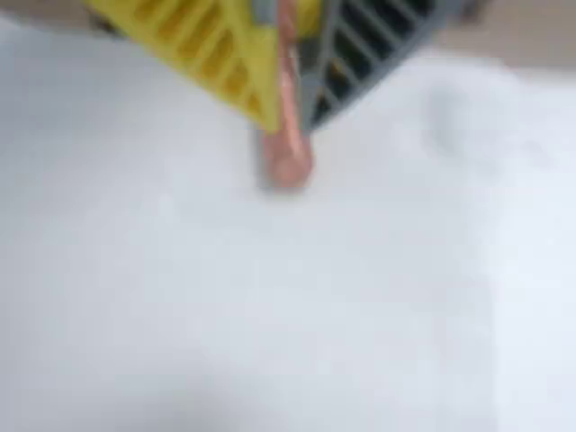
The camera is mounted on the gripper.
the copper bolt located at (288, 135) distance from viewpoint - 14 centimeters
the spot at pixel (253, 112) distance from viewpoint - 10 centimeters
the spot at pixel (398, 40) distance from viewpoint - 7 centimeters
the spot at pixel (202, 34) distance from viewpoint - 8 centimeters
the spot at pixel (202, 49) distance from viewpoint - 8 centimeters
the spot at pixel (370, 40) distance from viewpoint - 8 centimeters
